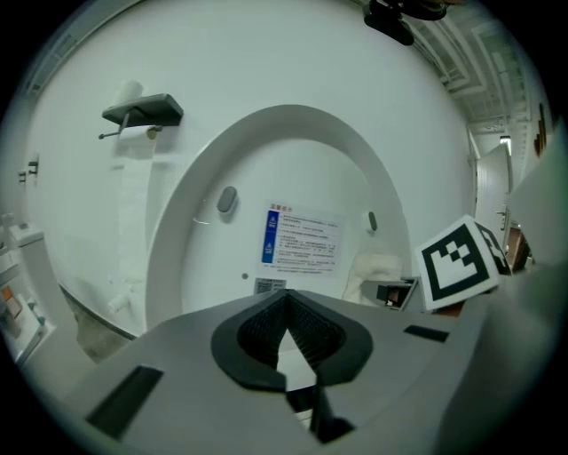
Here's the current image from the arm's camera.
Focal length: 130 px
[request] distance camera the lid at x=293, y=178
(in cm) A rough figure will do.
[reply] 21
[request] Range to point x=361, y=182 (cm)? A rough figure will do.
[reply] 24
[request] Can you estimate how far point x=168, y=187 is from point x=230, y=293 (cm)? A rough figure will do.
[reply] 34
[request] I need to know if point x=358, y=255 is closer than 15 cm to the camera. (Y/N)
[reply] N
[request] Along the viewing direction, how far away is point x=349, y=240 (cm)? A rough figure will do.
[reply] 23
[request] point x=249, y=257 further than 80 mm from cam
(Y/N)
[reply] Y
